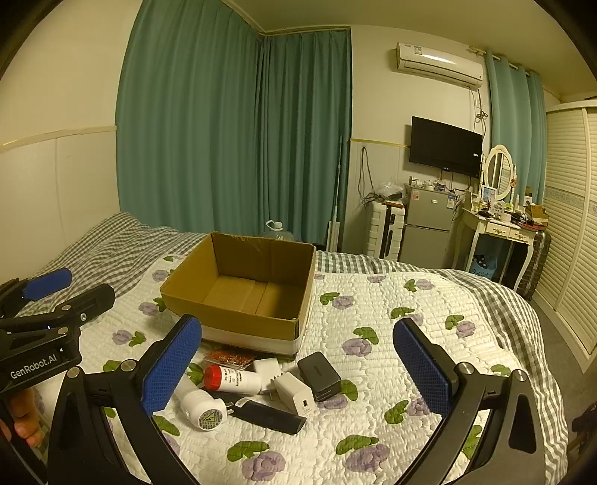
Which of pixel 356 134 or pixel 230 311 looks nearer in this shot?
pixel 230 311

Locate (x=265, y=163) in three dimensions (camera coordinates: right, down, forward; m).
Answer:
(-0.339, -0.888, 2.229)

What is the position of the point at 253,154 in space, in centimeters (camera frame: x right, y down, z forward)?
(-45.3, -96.8, 214.3)

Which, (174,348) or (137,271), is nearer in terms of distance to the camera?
(174,348)

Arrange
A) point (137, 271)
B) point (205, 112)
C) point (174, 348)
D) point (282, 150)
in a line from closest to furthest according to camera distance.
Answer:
1. point (174, 348)
2. point (137, 271)
3. point (205, 112)
4. point (282, 150)

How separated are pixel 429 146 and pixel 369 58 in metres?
1.048

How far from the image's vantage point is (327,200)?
7.383 ft

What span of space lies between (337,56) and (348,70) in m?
0.226

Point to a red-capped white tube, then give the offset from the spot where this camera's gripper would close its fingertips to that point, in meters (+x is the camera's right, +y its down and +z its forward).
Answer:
(233, 379), offset (-0.083, 0.128, 0.123)

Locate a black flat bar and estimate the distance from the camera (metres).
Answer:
[269,412], 0.228 metres

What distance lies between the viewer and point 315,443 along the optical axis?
0.195 m

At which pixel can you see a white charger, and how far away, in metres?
[295, 394], 0.236 metres

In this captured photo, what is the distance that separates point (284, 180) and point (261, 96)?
94.4cm

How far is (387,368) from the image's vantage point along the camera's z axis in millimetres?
310

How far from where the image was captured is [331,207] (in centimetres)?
225.8

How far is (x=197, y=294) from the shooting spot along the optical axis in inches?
15.76

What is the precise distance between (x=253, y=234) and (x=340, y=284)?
1.984 meters

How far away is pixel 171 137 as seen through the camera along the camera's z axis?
1146 mm

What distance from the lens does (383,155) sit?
1875 mm

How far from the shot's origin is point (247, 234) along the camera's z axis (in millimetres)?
2266

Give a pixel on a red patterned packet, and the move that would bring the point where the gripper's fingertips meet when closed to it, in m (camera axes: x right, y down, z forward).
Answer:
(230,359), offset (-0.099, 0.121, 0.166)
